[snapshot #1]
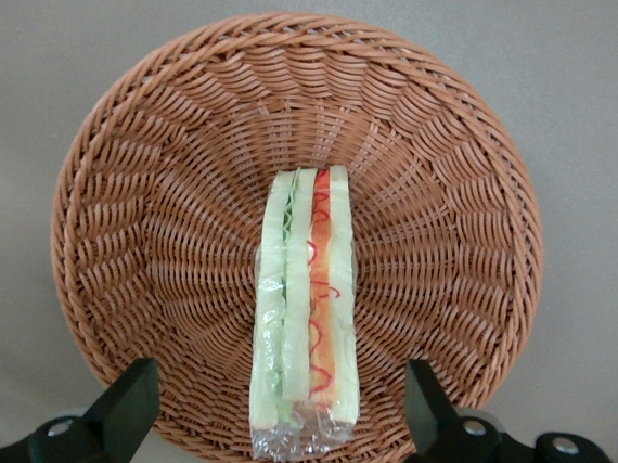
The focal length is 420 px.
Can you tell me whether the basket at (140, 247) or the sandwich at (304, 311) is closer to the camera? sandwich
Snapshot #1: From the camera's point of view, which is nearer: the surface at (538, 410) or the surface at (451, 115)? surface at (451, 115)
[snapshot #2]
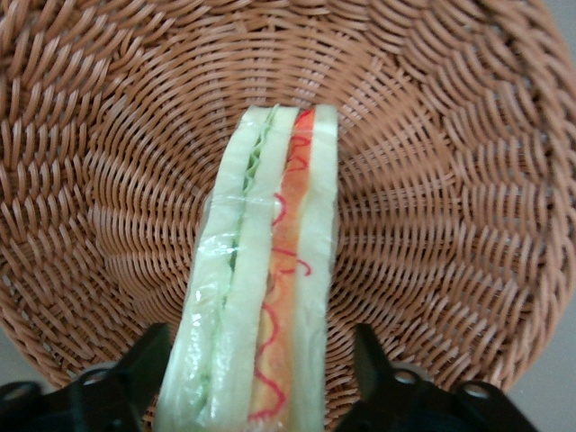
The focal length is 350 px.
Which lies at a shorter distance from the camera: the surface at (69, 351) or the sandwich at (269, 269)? sandwich at (269, 269)
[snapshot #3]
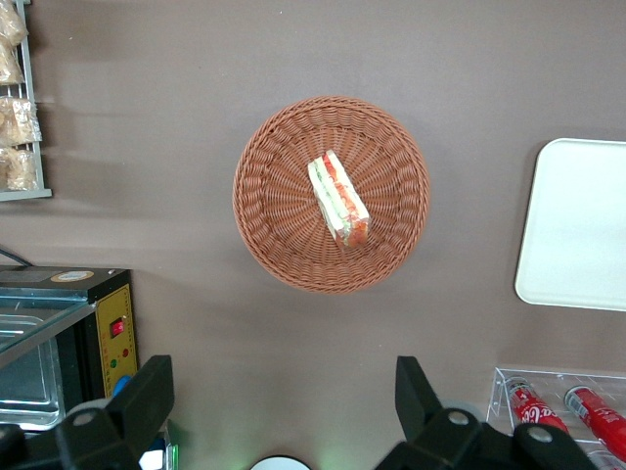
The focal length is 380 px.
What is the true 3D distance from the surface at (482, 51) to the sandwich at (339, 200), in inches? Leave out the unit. 12.4
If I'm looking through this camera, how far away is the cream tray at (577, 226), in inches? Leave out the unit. 23.5
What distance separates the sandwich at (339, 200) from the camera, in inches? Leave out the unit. 20.0
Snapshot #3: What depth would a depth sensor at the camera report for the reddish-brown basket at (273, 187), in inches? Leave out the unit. 24.0
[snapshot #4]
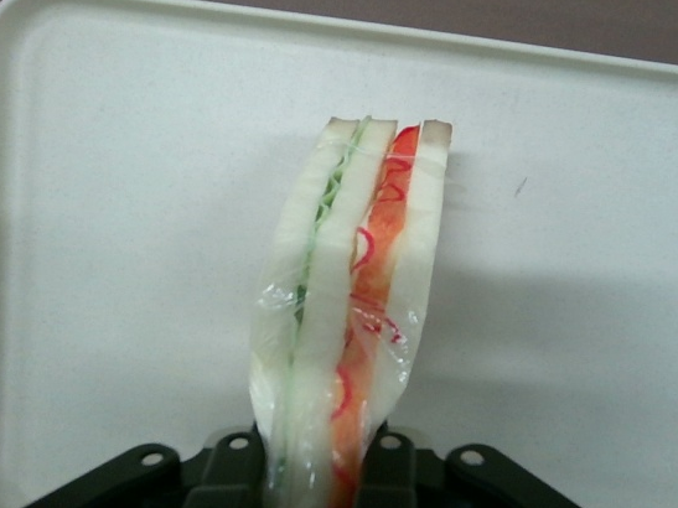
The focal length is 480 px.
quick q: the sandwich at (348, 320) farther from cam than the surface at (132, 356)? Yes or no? No
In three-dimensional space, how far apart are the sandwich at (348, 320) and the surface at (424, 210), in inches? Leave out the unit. 1.5
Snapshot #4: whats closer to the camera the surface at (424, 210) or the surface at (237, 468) surface at (237, 468)
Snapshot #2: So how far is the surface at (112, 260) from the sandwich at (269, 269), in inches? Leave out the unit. 5.8
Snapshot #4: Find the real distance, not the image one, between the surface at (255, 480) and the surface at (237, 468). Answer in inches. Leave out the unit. 0.2
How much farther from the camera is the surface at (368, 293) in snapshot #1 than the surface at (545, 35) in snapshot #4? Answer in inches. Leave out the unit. 3.5
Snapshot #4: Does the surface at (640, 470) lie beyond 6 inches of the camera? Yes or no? Yes
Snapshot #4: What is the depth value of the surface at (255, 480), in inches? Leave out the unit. 4.3
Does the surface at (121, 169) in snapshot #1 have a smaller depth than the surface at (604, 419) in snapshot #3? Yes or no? Yes
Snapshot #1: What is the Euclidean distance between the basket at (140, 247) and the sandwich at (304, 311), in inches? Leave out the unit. 6.1
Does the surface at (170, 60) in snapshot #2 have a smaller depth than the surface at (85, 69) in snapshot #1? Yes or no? Yes
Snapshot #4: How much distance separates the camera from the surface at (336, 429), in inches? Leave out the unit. 4.4
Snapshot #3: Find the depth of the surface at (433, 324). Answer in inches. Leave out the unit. 25.6
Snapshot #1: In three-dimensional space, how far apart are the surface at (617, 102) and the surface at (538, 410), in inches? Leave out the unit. 8.9
